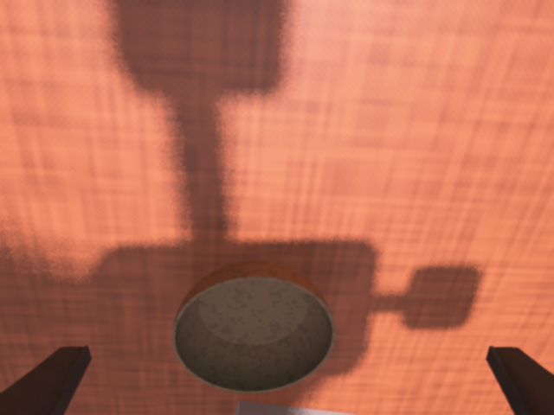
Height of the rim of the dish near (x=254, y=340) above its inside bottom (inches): 0.6
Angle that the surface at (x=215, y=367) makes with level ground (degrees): 74
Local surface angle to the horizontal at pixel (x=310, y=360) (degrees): 81
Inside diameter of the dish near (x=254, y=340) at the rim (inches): 2.0
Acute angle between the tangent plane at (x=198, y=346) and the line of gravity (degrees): 27
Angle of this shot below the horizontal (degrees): 59
